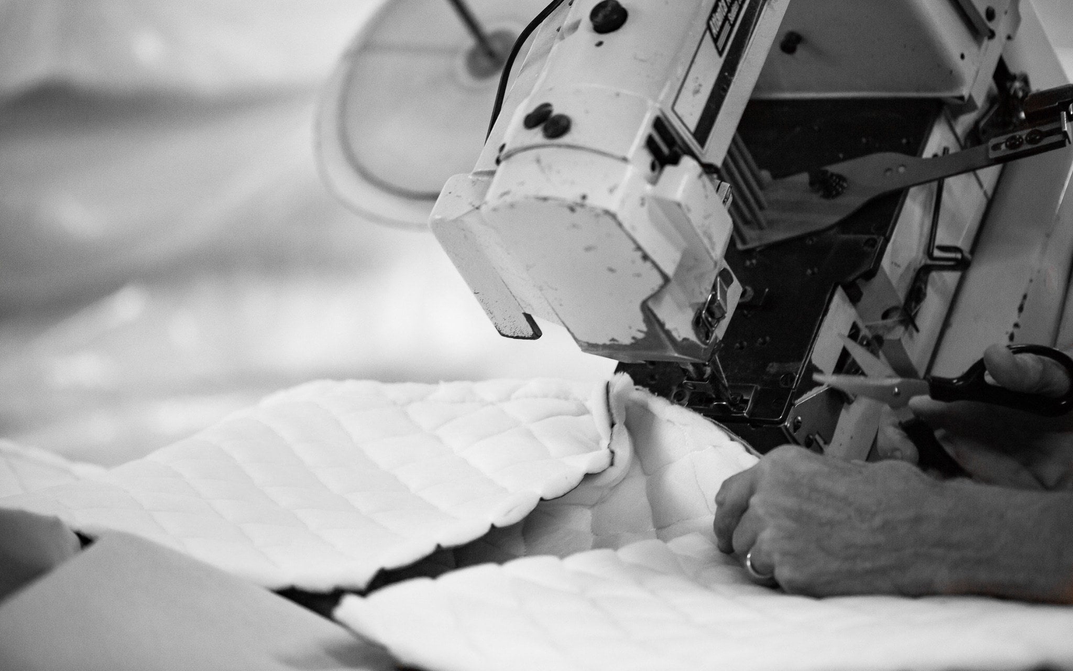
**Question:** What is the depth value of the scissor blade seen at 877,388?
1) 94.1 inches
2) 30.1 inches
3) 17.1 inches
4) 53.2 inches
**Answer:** 2

